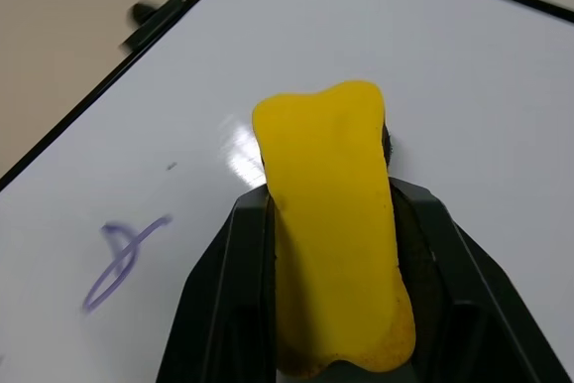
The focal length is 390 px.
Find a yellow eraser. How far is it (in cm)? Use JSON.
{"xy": [343, 306], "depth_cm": 7.8}
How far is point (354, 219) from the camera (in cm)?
8.4
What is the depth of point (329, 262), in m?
0.081
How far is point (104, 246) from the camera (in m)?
0.124
